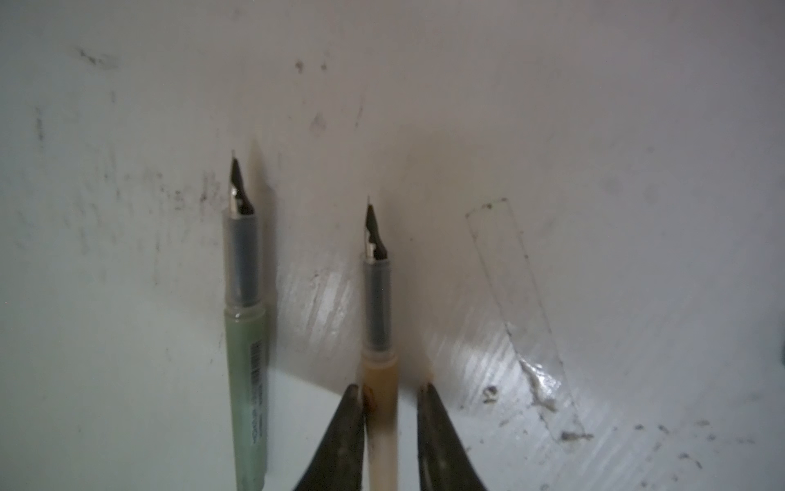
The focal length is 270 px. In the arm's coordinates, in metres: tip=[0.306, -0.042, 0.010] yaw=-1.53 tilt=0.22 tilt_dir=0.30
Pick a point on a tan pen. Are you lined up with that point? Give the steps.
Tan pen: pixel (380, 359)
Where the gripper would land: (391, 399)
Gap right in the image ≈ -0.003 m
Gap up in the image ≈ 0.017 m
Image right, in the arm's axes = (cos(yaw), sin(yaw)) = (cos(-1.53), sin(-1.53)) = (0.041, -0.999)
Image up, in the arm's axes = (-sin(yaw), cos(yaw)) = (0.999, 0.041)
Move = gap right * image right + gap up * image up = -0.003 * (0.041, -0.999) + 0.017 * (0.999, 0.041) = (0.017, 0.004) m
New position = tip + move = (0.306, -0.042) + (0.017, 0.004) = (0.323, -0.038) m
Distance to move = sqrt(0.017^2 + 0.004^2) = 0.017 m
Lined up (within 0.02 m)? 0.017 < 0.02, so yes
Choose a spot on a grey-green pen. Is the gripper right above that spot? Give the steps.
Grey-green pen: pixel (243, 312)
Where the gripper would land: (391, 399)
Gap right in the image ≈ -0.047 m
Gap up in the image ≈ 0.032 m
Image right, in the arm's axes = (cos(yaw), sin(yaw)) = (cos(-1.53), sin(-1.53)) = (0.041, -0.999)
Image up, in the arm's axes = (-sin(yaw), cos(yaw)) = (0.999, 0.041)
Move = gap right * image right + gap up * image up = -0.047 * (0.041, -0.999) + 0.032 * (0.999, 0.041) = (0.030, 0.048) m
New position = tip + move = (0.306, -0.042) + (0.030, 0.048) = (0.336, 0.006) m
Distance to move = sqrt(0.030^2 + 0.048^2) = 0.057 m
Lined up (within 0.02 m)? 0.057 >= 0.02, so no
